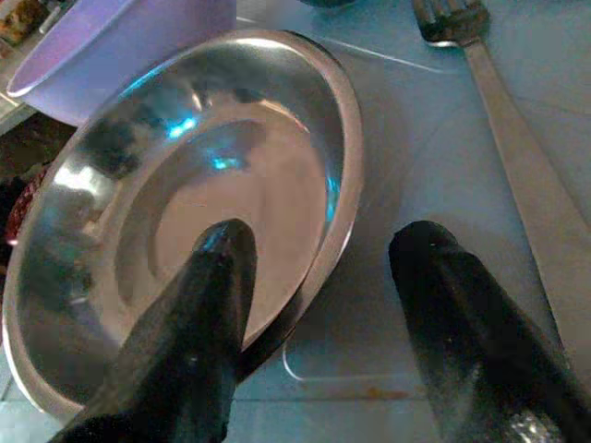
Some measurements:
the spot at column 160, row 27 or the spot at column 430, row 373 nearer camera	The spot at column 430, row 373.
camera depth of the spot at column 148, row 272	16.2 centimetres.
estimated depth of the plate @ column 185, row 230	16.3 centimetres.
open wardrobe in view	False.
